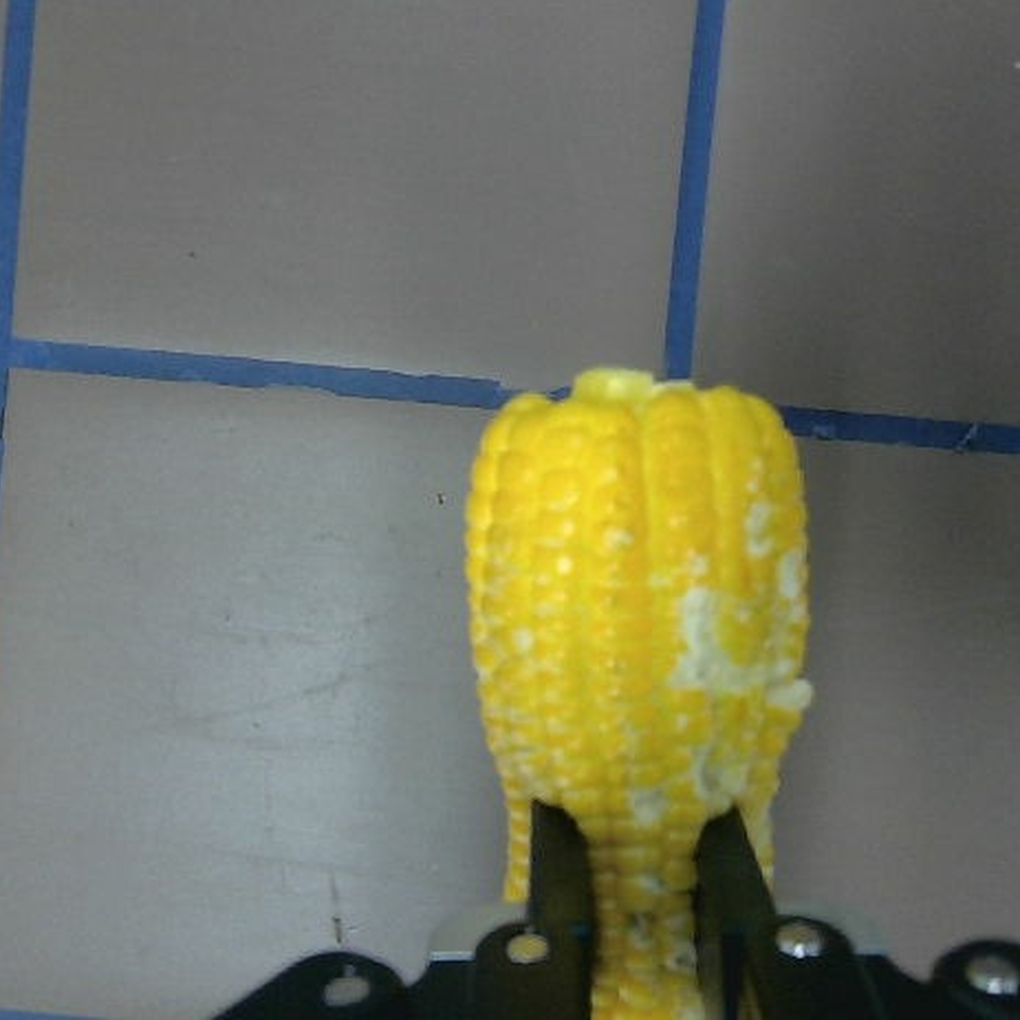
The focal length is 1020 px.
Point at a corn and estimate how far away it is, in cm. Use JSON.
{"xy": [637, 512], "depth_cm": 14.1}
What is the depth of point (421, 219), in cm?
37.3
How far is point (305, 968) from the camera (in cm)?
11.3
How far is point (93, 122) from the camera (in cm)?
37.2
